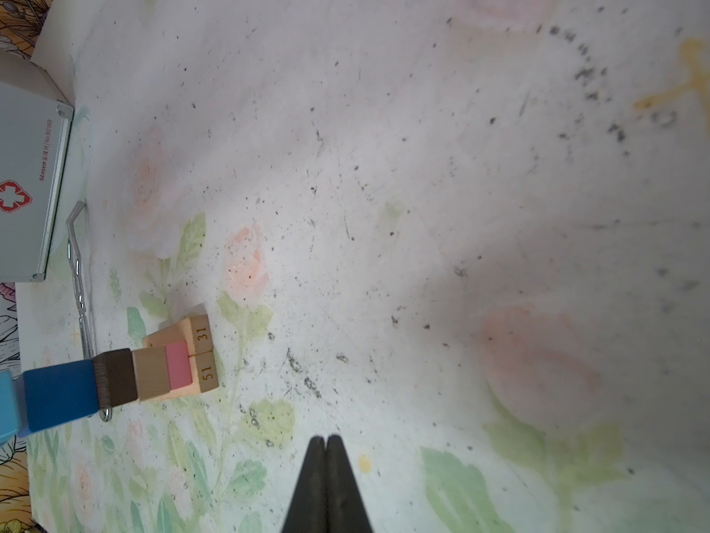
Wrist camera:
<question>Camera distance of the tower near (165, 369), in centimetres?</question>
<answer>That's 17.9 centimetres.</answer>
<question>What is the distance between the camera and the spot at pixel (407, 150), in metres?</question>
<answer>Depth: 0.138 metres.</answer>
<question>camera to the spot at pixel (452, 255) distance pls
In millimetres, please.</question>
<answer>128 millimetres from the camera.</answer>
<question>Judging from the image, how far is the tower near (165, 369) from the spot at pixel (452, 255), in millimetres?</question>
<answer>The distance is about 183 millimetres.</answer>
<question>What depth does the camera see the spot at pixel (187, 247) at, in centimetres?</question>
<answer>I'd say 22.0 centimetres.</answer>
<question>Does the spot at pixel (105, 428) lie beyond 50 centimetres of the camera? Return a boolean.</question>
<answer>false</answer>
